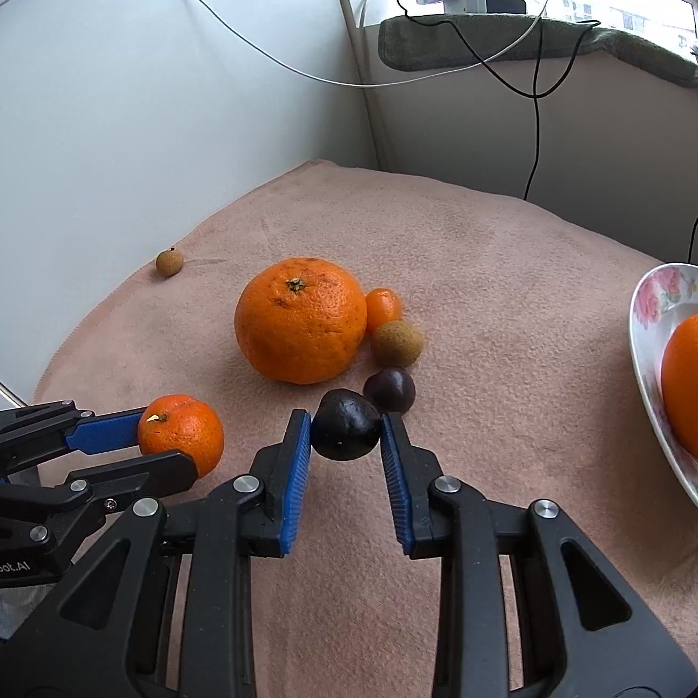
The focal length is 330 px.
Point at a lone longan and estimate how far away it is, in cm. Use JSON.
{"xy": [170, 262], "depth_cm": 29.8}
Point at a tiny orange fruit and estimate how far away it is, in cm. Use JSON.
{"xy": [384, 308], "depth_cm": 18.9}
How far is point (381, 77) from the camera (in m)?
0.38
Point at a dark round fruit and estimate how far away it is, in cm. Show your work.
Pixel: (346, 431)
Endpoints: (332, 460), (361, 395)
Size in the image = sqrt((361 - 332)^2 + (460 - 395)^2) = 71 px
Actual size: about 2.7 cm
Distance = focal length * actual size / size in the image = 330 * 2.7 / 71 = 12.5 cm
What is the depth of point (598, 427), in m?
0.13
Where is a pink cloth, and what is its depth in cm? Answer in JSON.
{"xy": [502, 299], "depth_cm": 19.4}
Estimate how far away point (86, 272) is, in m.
0.26
